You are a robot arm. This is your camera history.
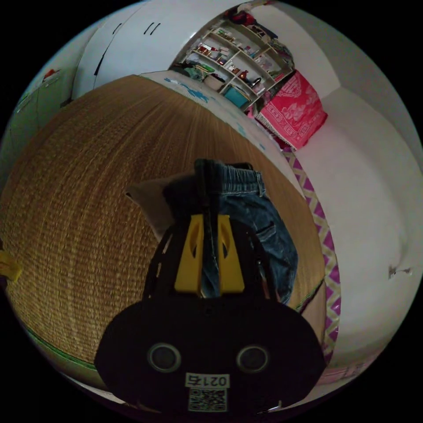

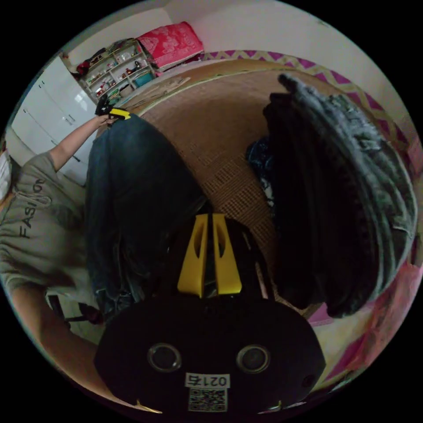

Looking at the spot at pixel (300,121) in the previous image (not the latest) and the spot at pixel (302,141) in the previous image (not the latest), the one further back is the spot at pixel (302,141) in the previous image (not the latest).
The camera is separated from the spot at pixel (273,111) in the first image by 1.3 meters.
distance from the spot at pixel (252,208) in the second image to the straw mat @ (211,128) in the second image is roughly 0.3 meters
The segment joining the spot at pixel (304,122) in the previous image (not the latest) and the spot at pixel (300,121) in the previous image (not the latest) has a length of 0.1 meters.
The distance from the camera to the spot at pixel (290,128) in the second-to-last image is 1.4 meters.
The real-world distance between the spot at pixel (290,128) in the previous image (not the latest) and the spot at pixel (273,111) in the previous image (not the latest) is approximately 0.4 meters.
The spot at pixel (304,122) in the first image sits 1.3 meters from the camera.
